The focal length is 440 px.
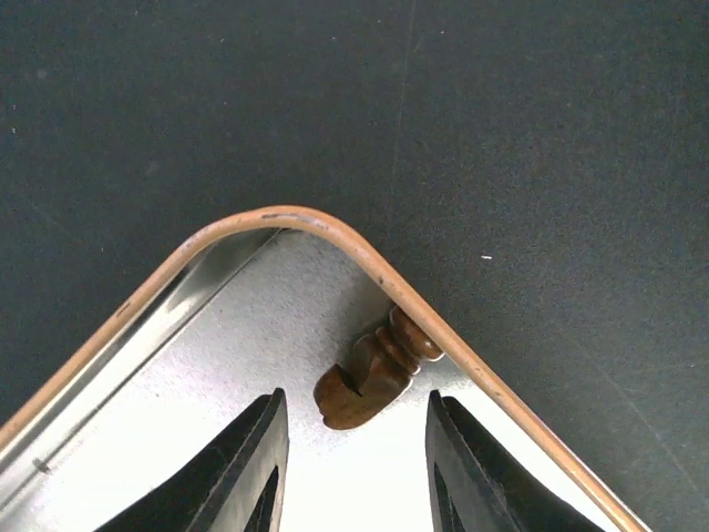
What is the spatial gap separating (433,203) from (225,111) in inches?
2.52

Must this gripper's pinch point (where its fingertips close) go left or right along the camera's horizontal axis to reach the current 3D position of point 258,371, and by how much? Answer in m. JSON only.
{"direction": "left", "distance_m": 0.029}

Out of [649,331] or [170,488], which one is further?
[649,331]

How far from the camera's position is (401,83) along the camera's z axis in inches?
4.72

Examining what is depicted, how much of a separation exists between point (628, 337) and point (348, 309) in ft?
0.261

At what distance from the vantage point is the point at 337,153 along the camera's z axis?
0.121 m

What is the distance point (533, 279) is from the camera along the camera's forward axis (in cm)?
12.2

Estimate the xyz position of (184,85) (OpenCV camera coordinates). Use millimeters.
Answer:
(-49, -52, 122)

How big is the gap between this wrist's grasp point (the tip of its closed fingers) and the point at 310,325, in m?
0.036

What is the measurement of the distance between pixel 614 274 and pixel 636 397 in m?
0.036

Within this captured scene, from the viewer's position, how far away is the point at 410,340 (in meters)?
0.115

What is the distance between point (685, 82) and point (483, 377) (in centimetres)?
9.7

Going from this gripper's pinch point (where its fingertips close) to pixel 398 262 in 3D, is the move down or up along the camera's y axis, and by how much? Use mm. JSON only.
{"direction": "up", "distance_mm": 35}

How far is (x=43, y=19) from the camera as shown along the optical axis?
4.82 inches

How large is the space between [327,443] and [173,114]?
0.342 ft

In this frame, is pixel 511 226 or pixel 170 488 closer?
pixel 170 488

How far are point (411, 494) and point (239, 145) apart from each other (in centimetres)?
11.2

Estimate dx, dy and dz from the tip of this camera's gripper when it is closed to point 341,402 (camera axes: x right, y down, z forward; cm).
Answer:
(-0.5, 0.3, 2.1)

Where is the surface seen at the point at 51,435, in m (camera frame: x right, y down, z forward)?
(-0.089, 0.048, 0.125)

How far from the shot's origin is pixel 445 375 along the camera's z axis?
12.3 centimetres

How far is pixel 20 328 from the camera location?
12.8 centimetres

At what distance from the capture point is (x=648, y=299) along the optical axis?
0.121 meters

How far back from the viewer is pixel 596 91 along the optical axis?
0.387ft

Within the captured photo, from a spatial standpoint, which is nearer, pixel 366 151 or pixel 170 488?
pixel 170 488

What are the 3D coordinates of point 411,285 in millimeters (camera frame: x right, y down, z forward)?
(16, 5, 123)
